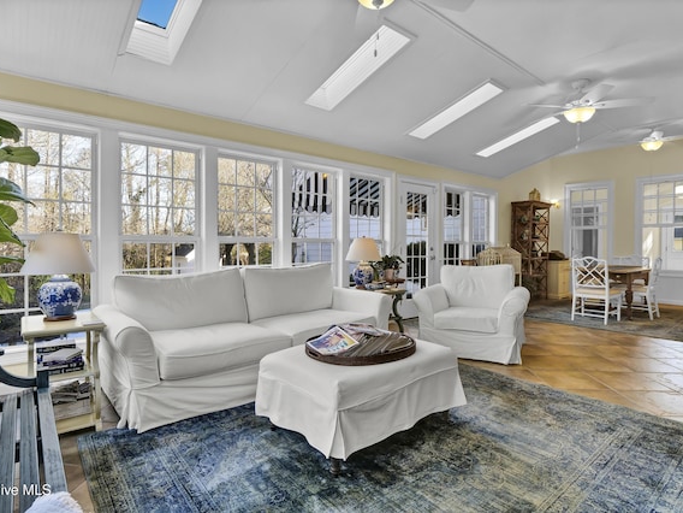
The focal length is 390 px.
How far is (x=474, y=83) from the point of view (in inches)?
167

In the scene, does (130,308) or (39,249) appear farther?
(130,308)

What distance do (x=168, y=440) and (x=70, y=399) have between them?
71cm

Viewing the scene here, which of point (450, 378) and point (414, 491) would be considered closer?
point (414, 491)

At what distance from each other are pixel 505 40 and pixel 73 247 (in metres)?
3.84

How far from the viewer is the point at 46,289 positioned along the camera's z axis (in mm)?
2456

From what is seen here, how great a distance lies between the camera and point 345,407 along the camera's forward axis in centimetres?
191

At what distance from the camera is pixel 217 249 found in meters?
3.87

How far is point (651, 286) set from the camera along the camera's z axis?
606 centimetres

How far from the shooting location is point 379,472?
6.34ft

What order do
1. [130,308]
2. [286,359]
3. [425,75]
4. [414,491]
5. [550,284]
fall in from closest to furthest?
[414,491]
[286,359]
[130,308]
[425,75]
[550,284]

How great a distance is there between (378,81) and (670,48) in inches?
111

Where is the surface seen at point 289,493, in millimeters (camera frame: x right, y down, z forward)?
(-238, 1066, 1774)

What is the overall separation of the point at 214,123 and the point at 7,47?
160 centimetres

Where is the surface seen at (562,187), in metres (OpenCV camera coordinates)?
(4.67, -1.47, 8.54)

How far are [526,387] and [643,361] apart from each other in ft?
5.26

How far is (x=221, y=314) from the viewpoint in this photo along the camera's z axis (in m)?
3.17

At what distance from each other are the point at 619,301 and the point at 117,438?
6.23 m

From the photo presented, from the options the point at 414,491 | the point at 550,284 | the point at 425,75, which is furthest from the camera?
the point at 550,284

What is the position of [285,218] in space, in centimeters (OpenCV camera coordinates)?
(-63, -42, 441)

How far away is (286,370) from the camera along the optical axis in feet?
7.21

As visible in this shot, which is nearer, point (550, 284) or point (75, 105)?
point (75, 105)

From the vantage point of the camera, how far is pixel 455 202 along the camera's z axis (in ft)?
22.5
